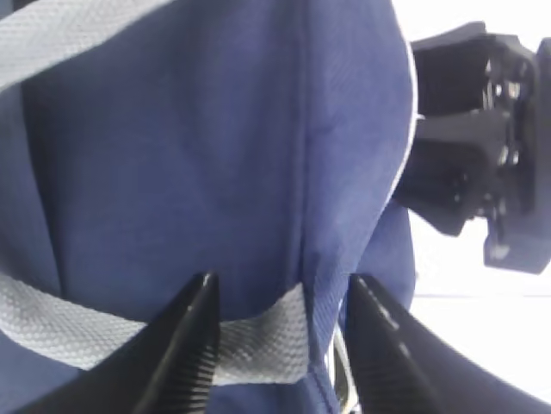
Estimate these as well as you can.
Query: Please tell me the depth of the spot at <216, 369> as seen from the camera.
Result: Roughly 11.3 centimetres from the viewpoint.
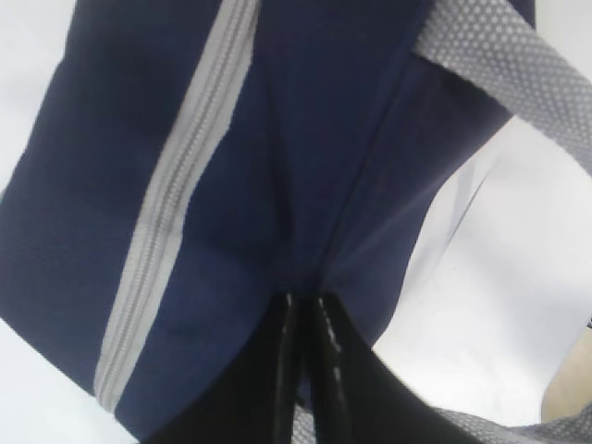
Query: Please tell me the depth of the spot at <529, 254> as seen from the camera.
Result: Roughly 31.1 centimetres from the viewpoint.
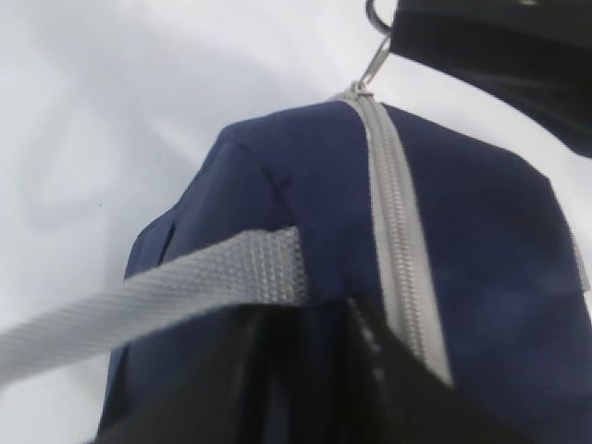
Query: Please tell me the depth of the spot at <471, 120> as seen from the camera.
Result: Roughly 43.7 centimetres from the viewpoint.
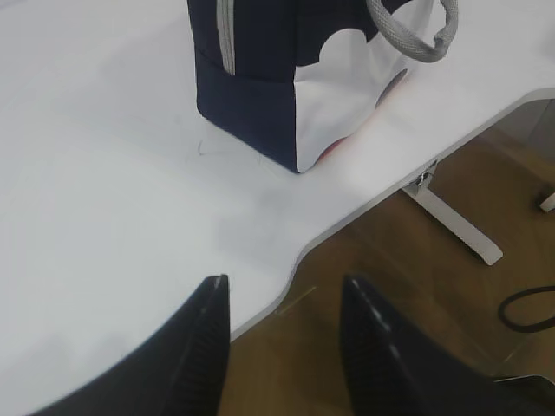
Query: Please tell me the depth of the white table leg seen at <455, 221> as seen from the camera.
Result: Roughly 125.3 centimetres from the viewpoint.
